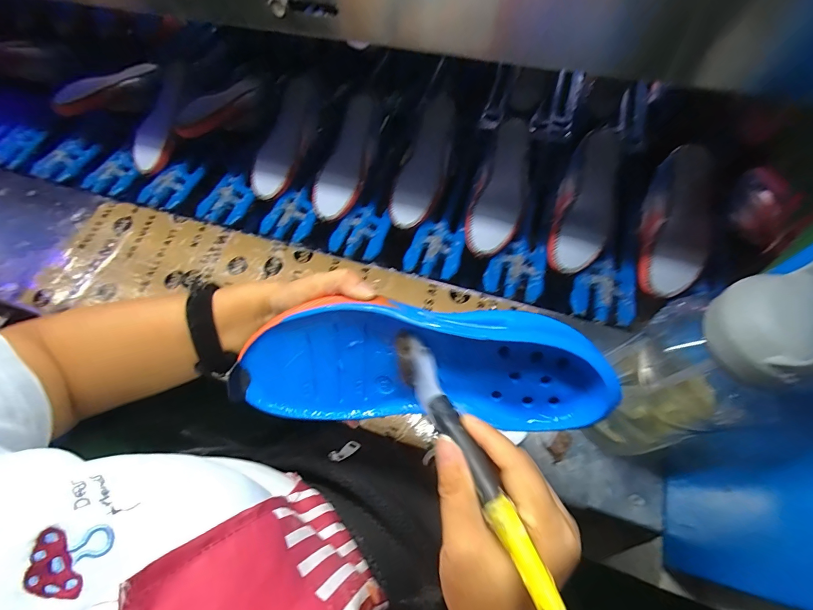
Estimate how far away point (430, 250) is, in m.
0.642
